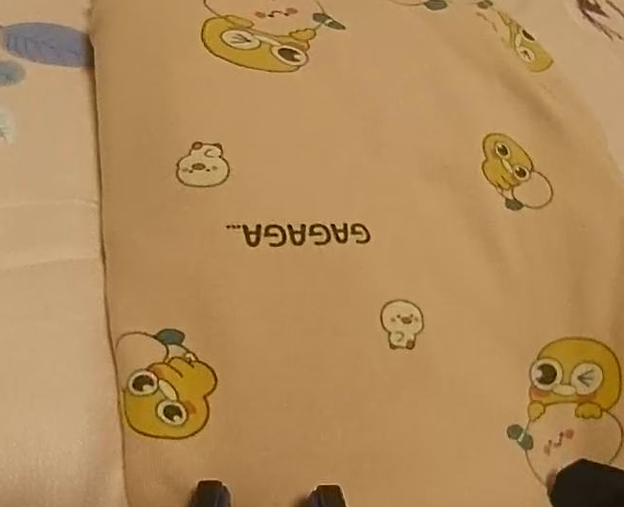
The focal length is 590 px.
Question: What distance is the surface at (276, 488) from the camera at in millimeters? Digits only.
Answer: 116

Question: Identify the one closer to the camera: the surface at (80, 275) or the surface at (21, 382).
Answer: surface at (21, 382)

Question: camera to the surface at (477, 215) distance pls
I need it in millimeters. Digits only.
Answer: 162

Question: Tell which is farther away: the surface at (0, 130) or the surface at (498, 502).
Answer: surface at (0, 130)

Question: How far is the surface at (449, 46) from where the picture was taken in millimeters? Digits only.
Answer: 198

